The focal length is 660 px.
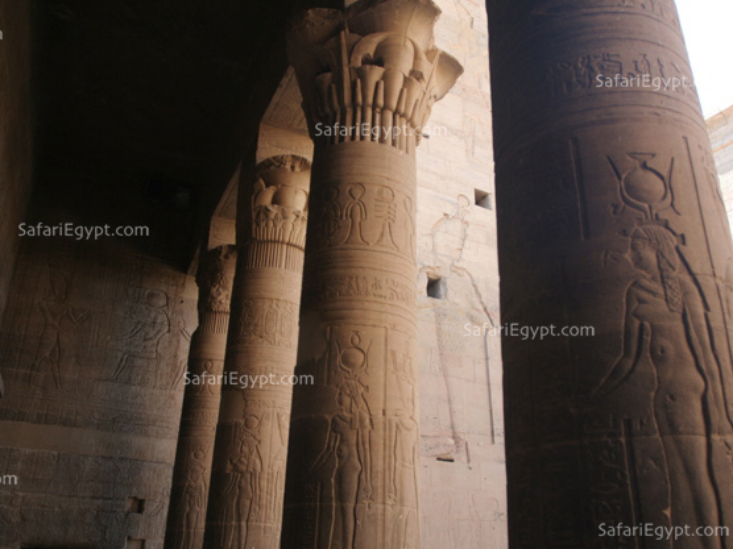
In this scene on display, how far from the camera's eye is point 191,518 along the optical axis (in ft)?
25.0

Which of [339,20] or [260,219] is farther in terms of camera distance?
[260,219]

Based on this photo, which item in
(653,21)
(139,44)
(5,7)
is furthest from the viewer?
(139,44)

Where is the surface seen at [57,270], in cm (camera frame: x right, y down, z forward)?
(-474, -6, 1017)

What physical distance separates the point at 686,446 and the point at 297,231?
5770mm

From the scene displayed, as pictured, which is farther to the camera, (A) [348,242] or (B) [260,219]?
(B) [260,219]

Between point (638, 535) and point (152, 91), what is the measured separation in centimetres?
899

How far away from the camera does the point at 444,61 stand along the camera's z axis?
5.51 m

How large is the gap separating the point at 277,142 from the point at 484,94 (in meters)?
6.53

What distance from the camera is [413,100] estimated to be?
16.1 feet

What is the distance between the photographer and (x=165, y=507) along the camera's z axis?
9708 millimetres

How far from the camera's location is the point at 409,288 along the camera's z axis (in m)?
4.36

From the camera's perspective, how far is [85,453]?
30.8 feet

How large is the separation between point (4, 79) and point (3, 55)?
1.09 ft

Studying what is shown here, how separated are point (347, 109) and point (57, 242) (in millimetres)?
7258

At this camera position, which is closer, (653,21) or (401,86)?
(653,21)

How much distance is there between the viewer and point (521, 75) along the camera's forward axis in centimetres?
234

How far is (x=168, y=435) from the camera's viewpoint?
10.1 metres

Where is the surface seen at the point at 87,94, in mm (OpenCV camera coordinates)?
(-3900, -2527, 9267)

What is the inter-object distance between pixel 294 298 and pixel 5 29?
3588 mm

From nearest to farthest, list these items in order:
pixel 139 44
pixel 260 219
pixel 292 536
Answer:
pixel 292 536, pixel 260 219, pixel 139 44

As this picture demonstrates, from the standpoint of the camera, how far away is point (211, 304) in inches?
347

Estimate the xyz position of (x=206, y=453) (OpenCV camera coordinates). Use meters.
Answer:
(-1.94, 2.17, 7.97)
